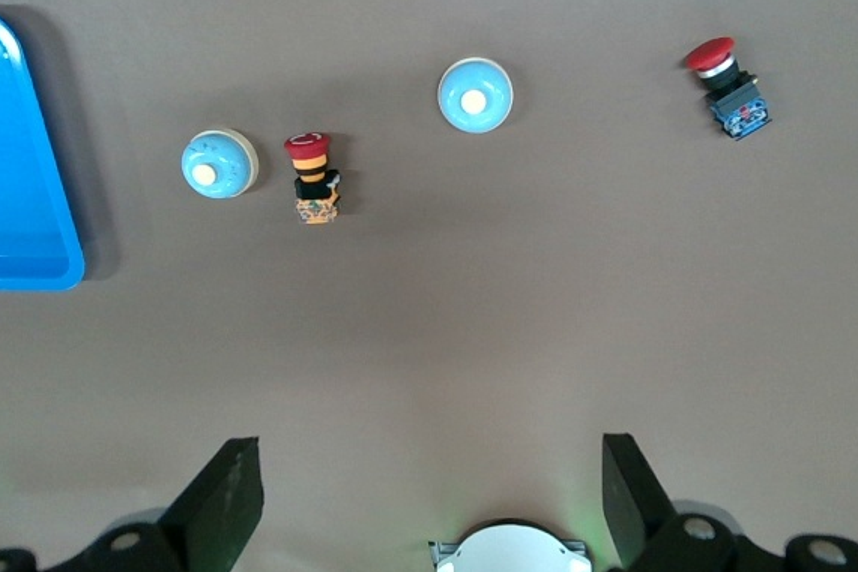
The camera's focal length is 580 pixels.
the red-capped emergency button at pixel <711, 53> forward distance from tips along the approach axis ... 31 centimetres
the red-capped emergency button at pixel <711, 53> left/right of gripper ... Right
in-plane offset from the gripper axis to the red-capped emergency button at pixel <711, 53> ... 20 centimetres to the right, 17 centimetres up
